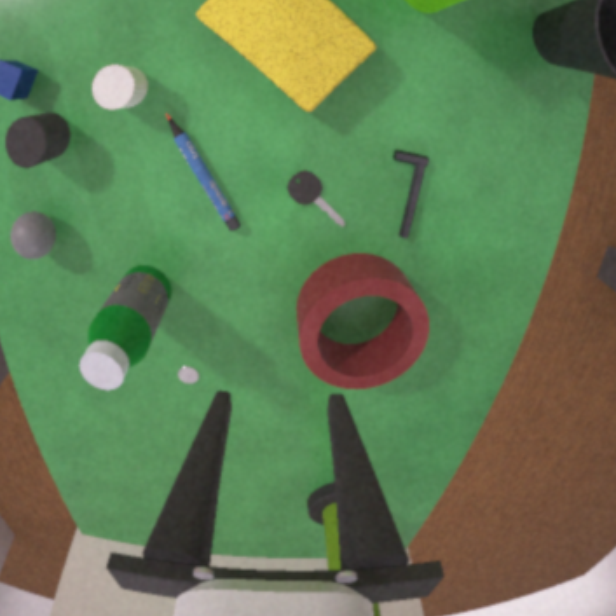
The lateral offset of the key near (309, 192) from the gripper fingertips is 2.0 centimeters right.
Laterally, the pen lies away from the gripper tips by 5.8 centimeters left.
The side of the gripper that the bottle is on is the left.
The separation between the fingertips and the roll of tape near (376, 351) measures 21.0 centimeters.
